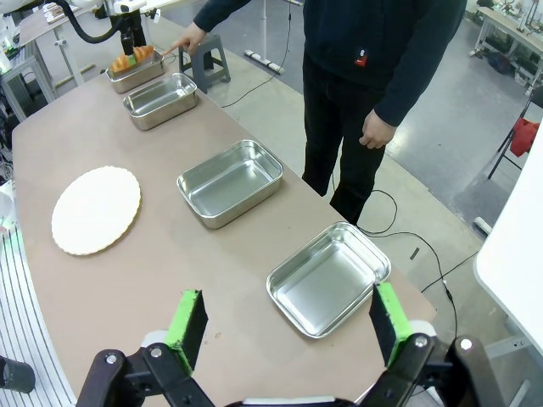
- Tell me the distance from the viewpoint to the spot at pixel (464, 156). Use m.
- 1.915 m
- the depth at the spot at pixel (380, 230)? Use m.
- 1.578 m
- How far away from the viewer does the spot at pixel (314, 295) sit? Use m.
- 0.495 m
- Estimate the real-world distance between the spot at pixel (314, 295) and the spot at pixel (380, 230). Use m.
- 1.198 m
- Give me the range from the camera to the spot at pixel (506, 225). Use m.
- 0.575 m
